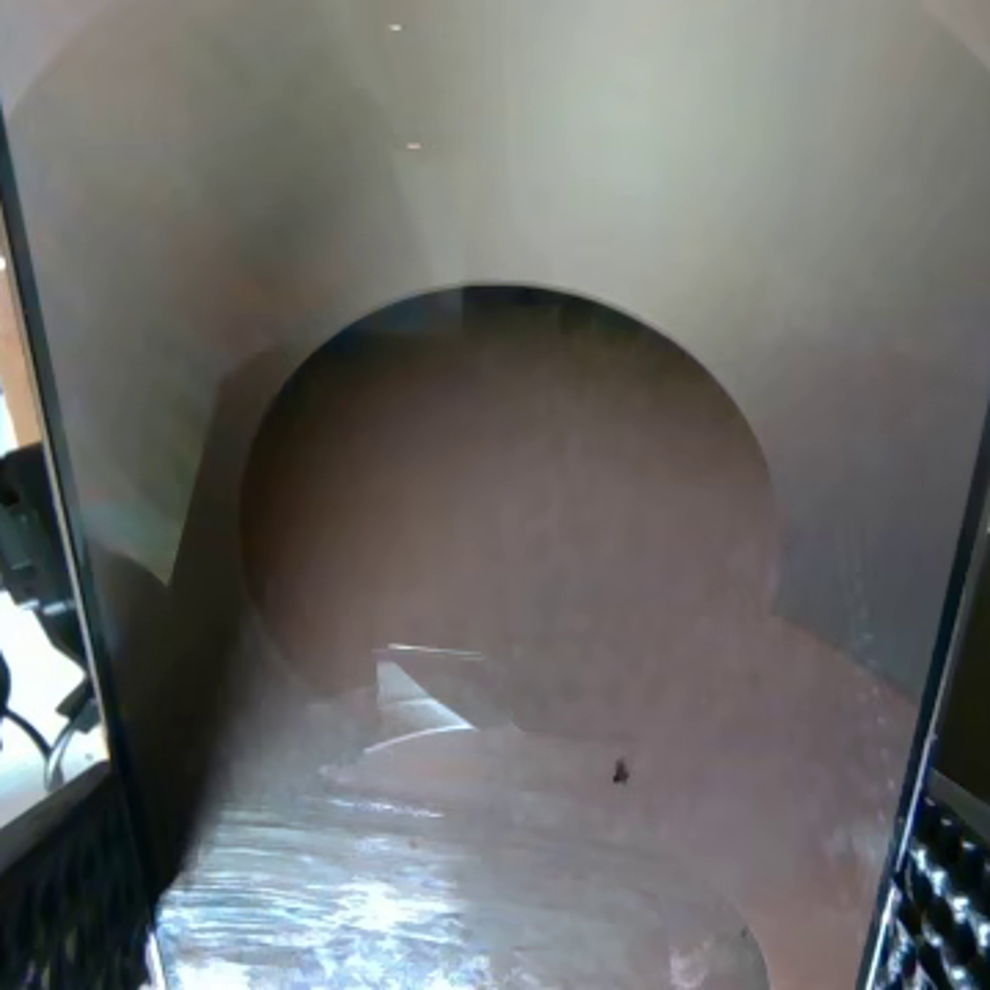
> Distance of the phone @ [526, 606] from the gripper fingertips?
0.028m.
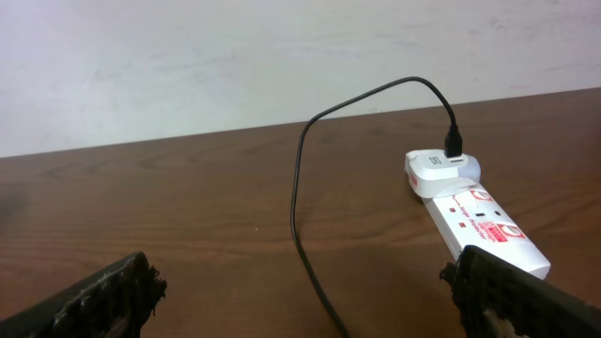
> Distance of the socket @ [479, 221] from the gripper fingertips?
0.268m.
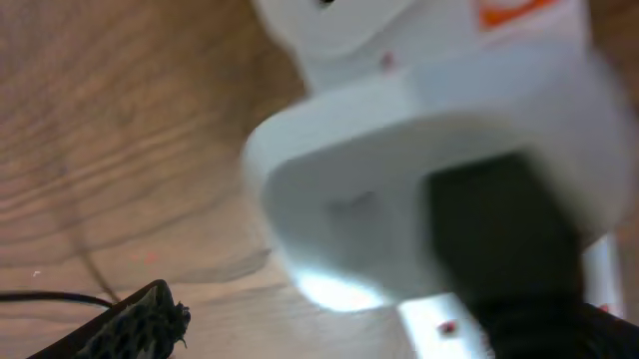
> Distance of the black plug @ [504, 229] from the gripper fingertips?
0.058m.
